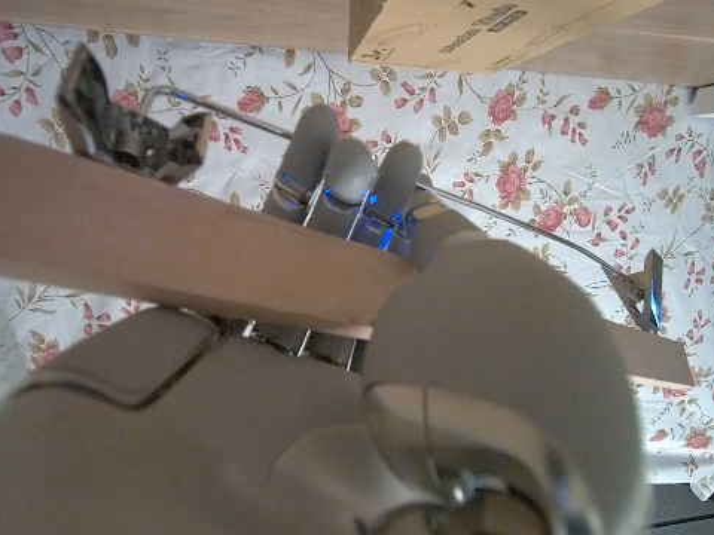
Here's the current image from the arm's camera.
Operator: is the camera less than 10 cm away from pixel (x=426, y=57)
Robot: no
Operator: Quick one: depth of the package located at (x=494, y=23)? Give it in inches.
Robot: That's 9 in.
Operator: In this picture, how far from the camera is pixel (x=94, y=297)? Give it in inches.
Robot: Its depth is about 20 in.
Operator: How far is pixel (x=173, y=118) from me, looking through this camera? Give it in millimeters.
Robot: Depth: 474 mm.
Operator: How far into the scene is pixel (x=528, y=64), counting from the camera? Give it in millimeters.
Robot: Depth: 546 mm.
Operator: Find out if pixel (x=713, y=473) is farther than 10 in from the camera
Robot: yes
